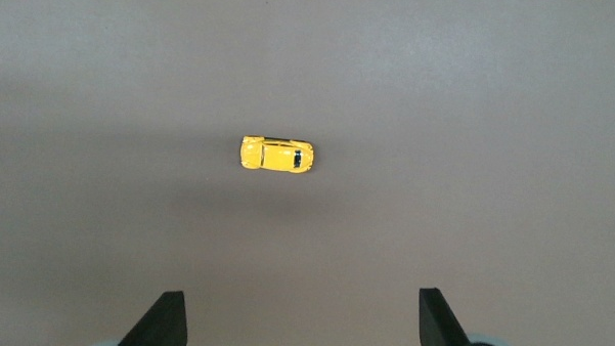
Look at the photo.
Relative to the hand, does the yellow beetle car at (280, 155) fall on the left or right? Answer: For the yellow beetle car at (280, 155), it's left.
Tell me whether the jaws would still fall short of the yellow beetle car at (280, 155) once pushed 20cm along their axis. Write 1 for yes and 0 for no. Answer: 1
